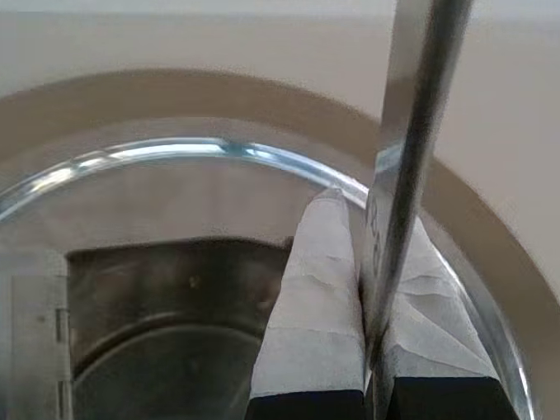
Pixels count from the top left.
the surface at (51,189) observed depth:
219 millimeters
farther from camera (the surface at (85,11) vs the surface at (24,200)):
the surface at (85,11)
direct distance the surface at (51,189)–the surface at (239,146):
81 millimeters
